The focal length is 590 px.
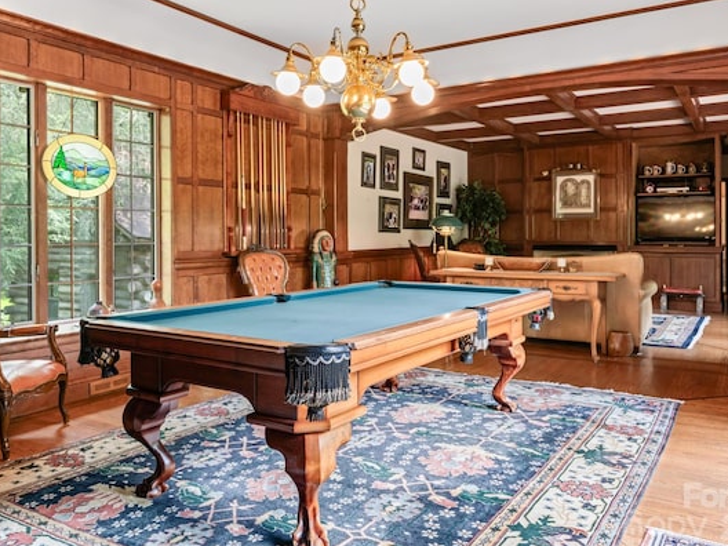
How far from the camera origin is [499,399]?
13.2 ft

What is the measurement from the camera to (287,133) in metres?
6.59

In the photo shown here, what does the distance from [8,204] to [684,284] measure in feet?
30.2

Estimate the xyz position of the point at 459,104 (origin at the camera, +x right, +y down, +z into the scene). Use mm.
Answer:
(1003, -1765, 6134)

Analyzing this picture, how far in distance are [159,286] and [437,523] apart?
10.8 feet

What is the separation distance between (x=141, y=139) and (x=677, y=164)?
8553 mm

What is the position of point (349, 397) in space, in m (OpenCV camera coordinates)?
(-0.05, 0.46, 2.18)

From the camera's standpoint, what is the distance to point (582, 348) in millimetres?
6246

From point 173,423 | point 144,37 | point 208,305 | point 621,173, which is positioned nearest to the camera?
point 208,305

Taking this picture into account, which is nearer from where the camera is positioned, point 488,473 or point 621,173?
point 488,473

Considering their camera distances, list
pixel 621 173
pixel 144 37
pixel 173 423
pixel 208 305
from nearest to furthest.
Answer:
pixel 208 305 → pixel 173 423 → pixel 144 37 → pixel 621 173

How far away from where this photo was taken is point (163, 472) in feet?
9.19

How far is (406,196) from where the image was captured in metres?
9.33

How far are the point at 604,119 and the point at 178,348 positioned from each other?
7.79 meters

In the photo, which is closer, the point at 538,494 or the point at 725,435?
the point at 538,494

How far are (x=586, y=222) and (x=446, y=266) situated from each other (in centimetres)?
441

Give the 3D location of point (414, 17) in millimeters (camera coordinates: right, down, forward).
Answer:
(430, -2173, 4999)

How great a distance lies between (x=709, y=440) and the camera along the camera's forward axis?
3.38 m

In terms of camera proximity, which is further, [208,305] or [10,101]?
[10,101]

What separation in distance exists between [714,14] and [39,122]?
5290mm

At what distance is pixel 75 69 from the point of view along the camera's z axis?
4.58 metres

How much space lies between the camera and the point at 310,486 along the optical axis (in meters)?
2.23

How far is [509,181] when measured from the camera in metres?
10.9
